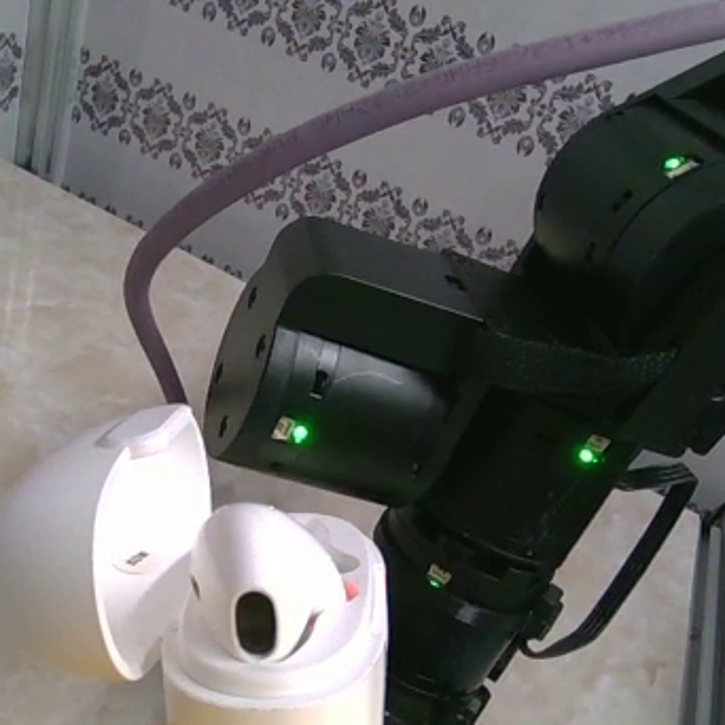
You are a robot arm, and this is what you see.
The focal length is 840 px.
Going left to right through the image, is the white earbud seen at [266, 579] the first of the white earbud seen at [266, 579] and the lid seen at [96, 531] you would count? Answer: no
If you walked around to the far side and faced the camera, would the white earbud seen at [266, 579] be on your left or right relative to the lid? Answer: left
